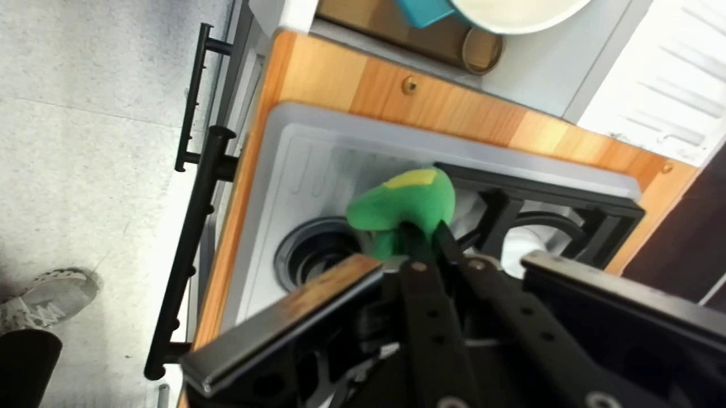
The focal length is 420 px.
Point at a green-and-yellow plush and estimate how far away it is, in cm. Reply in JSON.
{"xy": [414, 199], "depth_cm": 15.3}
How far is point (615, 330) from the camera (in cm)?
10.7
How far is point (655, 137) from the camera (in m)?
0.237
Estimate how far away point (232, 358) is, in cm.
8.7
